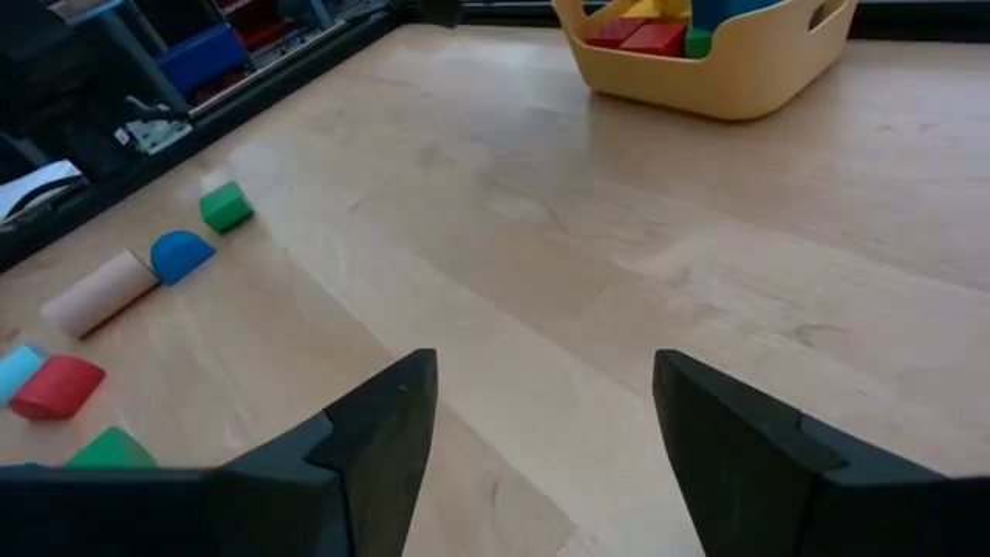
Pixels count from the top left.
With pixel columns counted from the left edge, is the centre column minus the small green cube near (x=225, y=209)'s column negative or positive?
positive
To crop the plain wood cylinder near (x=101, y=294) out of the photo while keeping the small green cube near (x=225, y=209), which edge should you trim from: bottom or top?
bottom
